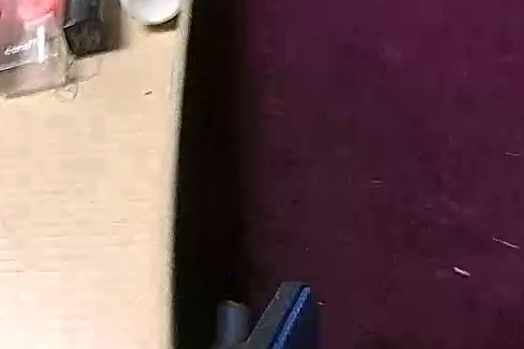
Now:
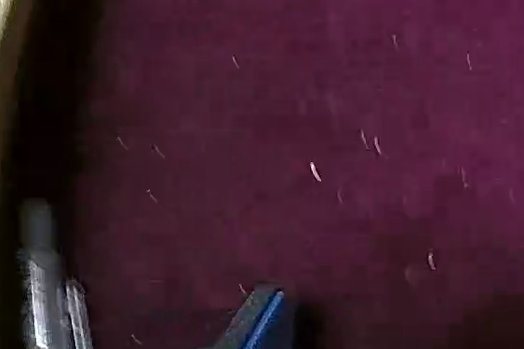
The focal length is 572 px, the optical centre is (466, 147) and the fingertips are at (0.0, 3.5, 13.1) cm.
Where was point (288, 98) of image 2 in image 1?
[420, 210]
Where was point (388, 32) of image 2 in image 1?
[497, 142]
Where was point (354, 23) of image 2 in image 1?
[466, 137]
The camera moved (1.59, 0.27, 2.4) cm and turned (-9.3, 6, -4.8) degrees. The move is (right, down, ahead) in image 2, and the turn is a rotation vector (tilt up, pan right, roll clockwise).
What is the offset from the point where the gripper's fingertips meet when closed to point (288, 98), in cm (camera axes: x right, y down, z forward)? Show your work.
In image 1: (420, 210)
Lens distortion: too large to triangulate
Depth ≈ 15.2 cm
Right of the camera ≈ -4.9 cm
Down from the camera ≈ -1.3 cm
From the fingertips = (right, down, depth) - fingertips = (-4.9, -1.3, 15.2) - (0.0, 3.5, 13.1) = (-4.9, -4.8, 2.1) cm
Between the fingers? no
